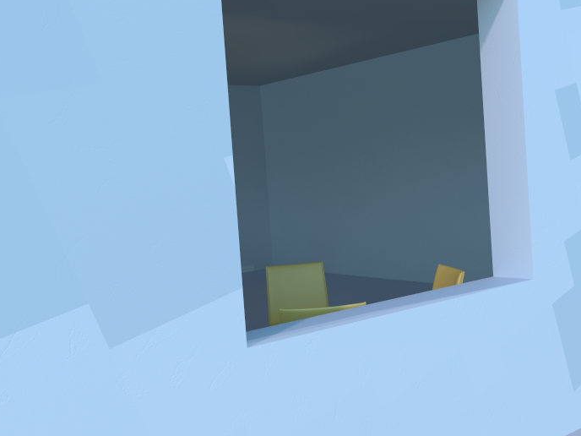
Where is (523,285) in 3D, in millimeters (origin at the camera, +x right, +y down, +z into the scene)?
(965, 277, 3104)

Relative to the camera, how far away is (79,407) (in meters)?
1.90

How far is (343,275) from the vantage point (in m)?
9.00

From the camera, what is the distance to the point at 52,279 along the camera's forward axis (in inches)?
73.1

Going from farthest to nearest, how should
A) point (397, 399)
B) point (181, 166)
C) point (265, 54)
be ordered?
point (265, 54)
point (397, 399)
point (181, 166)

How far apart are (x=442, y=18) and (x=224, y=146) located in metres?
4.83

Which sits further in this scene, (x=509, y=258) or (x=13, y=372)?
(x=509, y=258)

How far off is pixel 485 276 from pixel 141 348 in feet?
19.1

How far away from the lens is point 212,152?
2.15 meters

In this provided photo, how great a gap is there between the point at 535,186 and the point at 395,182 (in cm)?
509

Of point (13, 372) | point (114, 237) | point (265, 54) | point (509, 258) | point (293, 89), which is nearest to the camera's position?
point (13, 372)

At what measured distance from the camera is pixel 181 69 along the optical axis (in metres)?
2.09

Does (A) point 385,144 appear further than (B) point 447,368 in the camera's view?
Yes

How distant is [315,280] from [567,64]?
1875 mm

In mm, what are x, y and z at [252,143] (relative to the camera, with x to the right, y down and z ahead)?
(-509, -1013, 10132)

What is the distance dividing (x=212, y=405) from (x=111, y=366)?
0.35 meters

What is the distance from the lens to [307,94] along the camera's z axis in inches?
370

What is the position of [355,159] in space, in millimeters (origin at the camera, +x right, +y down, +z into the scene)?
(754, -686, 8753)

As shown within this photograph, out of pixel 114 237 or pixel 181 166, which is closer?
pixel 114 237

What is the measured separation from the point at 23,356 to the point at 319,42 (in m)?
5.89

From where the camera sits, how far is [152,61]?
2.03m

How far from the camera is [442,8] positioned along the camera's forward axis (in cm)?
612

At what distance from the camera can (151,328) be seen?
203cm
